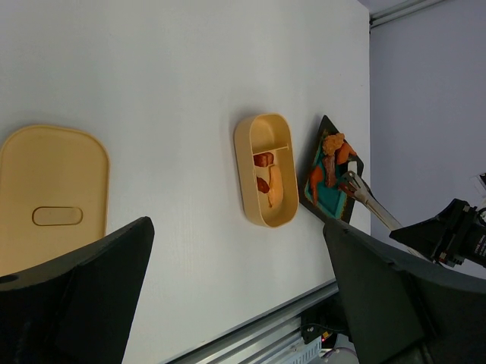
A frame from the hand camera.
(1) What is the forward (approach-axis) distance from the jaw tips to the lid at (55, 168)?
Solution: 12.8 cm
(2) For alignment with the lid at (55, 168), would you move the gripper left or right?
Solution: left
